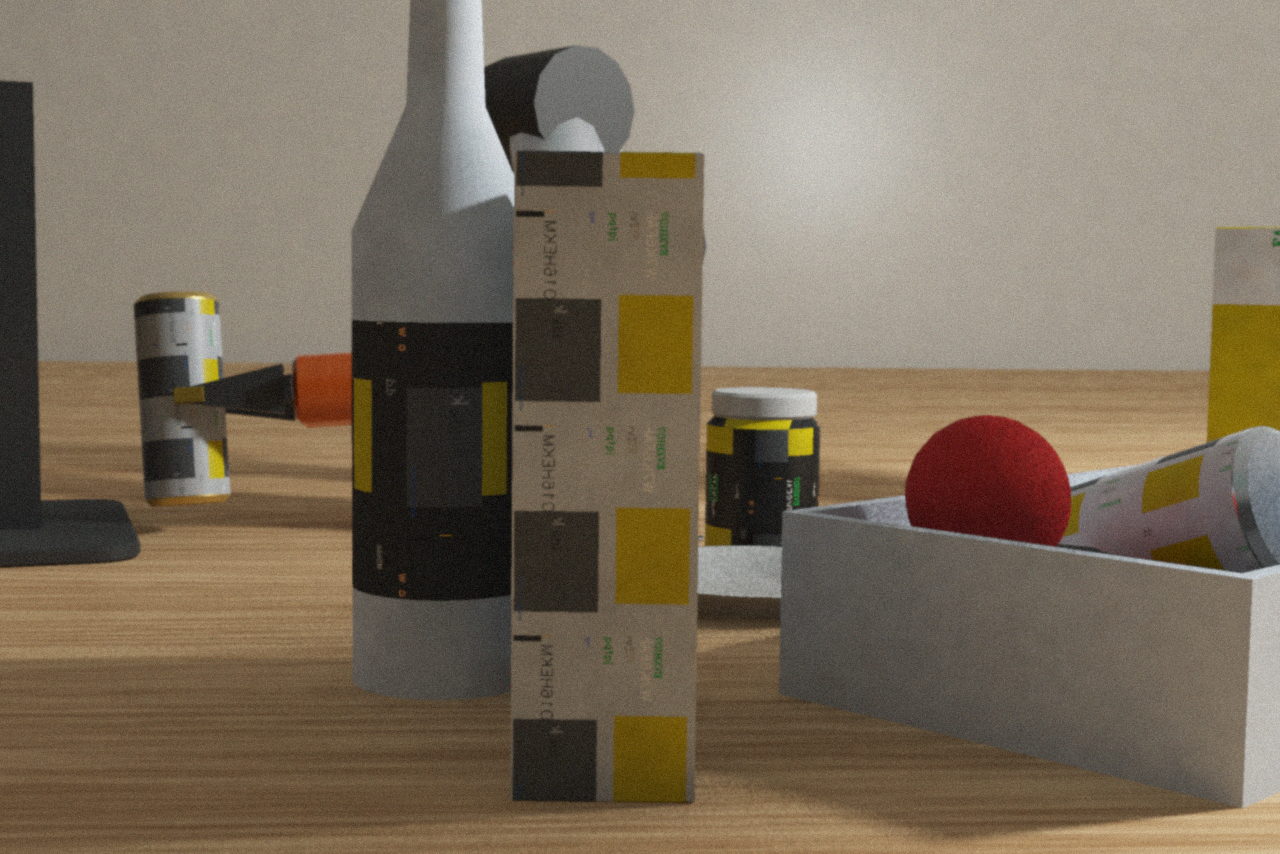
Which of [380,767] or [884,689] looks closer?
[380,767]

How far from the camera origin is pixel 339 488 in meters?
1.33

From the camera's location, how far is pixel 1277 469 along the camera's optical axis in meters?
0.72

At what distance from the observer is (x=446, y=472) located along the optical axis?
2.200 ft

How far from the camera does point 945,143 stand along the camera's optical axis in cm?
318.2

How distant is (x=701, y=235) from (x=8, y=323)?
63.7 centimetres

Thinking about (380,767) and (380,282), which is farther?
(380,282)

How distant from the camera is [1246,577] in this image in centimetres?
54.9

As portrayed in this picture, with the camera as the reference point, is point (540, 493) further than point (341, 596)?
No

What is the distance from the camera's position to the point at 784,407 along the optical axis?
0.99 metres

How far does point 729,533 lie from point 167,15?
93.96 inches

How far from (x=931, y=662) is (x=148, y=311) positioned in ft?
2.04

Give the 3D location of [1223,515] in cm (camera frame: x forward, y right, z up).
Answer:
(70.0, 24.0, -3.6)

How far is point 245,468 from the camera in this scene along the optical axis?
1.46 meters

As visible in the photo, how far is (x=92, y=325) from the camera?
3096 mm

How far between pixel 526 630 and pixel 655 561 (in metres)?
0.05

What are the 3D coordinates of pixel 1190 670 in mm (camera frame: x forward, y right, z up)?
(563, 182, -80)

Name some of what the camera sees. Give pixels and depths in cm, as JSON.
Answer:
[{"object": "can", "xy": [168, 426], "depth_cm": 106.6}]
